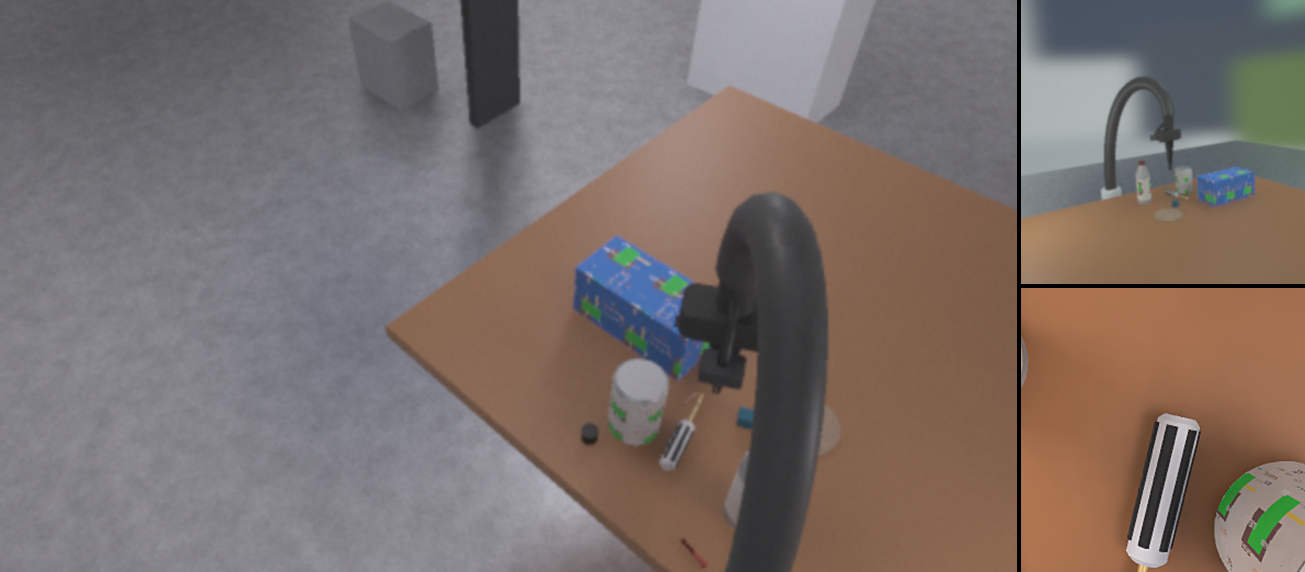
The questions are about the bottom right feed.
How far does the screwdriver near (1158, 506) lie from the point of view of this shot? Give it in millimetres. The depth is 224 millimetres.
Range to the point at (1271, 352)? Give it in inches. Maybe 9.7 inches.
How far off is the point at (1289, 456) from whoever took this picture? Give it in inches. Roughly 9.9 inches.
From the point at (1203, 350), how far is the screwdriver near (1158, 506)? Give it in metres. It comes to 0.088 metres.
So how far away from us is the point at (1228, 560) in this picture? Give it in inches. It's about 8.6 inches away.
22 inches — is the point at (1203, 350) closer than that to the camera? yes
